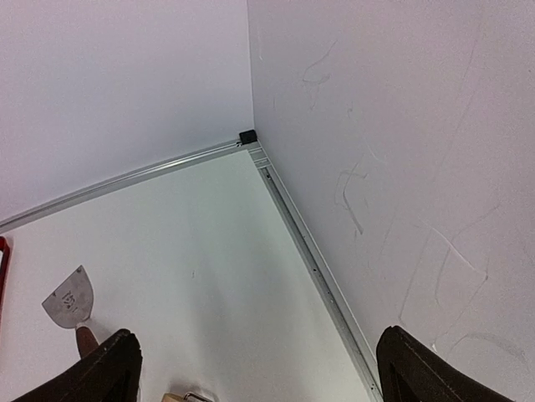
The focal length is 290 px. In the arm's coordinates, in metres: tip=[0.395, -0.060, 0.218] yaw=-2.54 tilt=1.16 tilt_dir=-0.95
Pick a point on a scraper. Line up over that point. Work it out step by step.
Scraper: at (69, 305)
Where the gripper would land: (272, 384)
Offset right in the image ≈ -0.279 m
Offset up in the image ≈ 0.075 m
Image right, in the arm's axes = (cos(yaw), sin(yaw)) = (cos(-2.54), sin(-2.54)) = (-0.824, -0.566)
Image up, in the arm's axes = (-sin(yaw), cos(yaw)) = (0.566, -0.824)
Move = offset right · image right + offset up · image up = -0.279 · (-0.824, -0.566) + 0.075 · (0.566, -0.824) = (0.272, 0.096) m
Goal = tip + move = (0.395, -0.060) + (0.272, 0.096) = (0.667, 0.036) m
Length of the move = √(0.272² + 0.096²) = 0.288 m
Lined up to begin with (within 0.02 m)? 0.288 ≥ 0.02, so no
